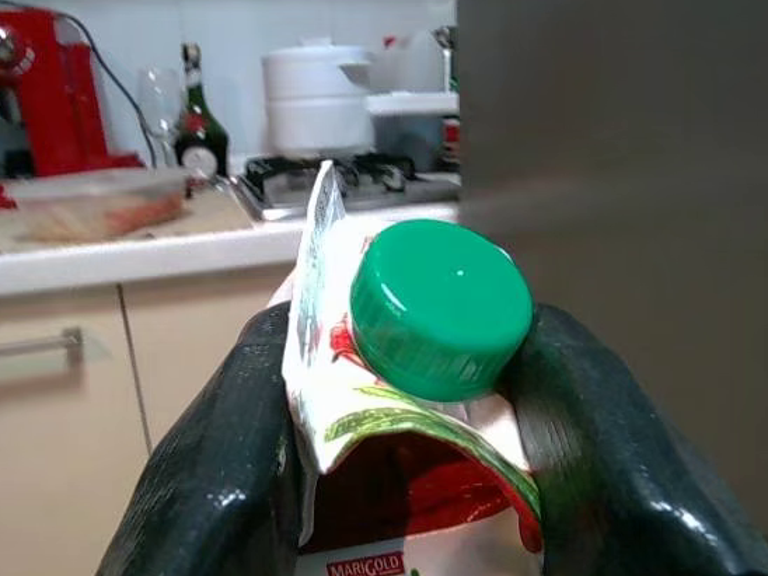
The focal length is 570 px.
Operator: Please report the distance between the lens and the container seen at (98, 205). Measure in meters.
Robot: 0.589 meters
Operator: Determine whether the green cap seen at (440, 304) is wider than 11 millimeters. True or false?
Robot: True
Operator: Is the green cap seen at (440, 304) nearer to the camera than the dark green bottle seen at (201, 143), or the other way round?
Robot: The green cap
